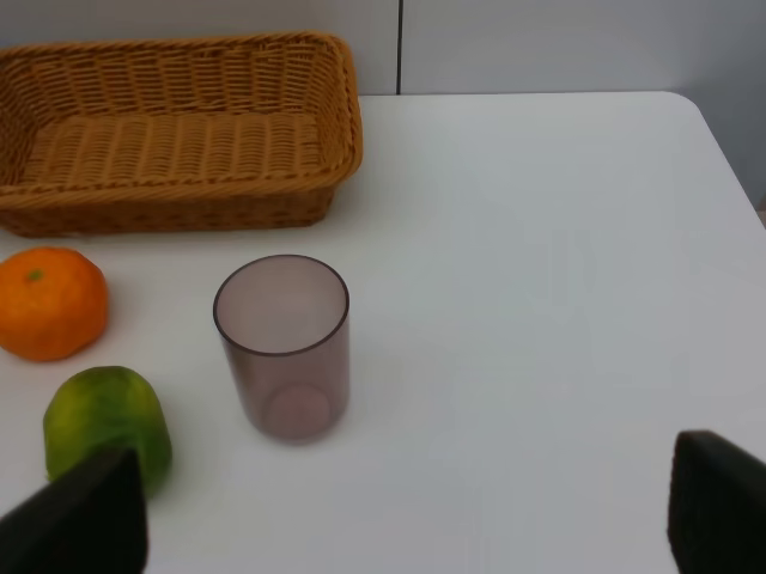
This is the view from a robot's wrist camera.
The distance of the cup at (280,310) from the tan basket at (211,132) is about 29.8 cm.
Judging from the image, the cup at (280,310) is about 10.6 cm long.
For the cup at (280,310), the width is 6.7 cm.
